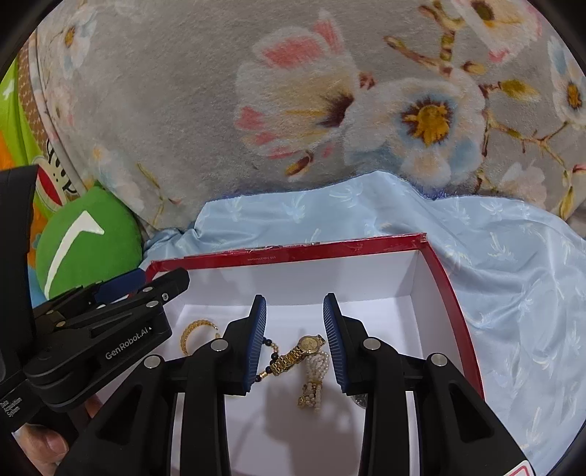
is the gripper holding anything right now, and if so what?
nothing, its fingers are open
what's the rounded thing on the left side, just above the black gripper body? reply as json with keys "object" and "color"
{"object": "cushion", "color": "green"}
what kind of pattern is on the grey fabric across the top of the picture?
it has big flowers in white, pink and yellow with leafy stems.
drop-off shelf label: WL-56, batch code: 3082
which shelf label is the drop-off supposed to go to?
WL-56
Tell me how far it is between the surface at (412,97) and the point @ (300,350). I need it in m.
The surface at (412,97) and the point @ (300,350) are 0.315 m apart.
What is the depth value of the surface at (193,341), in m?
The picture puts the surface at (193,341) at a depth of 0.254 m.
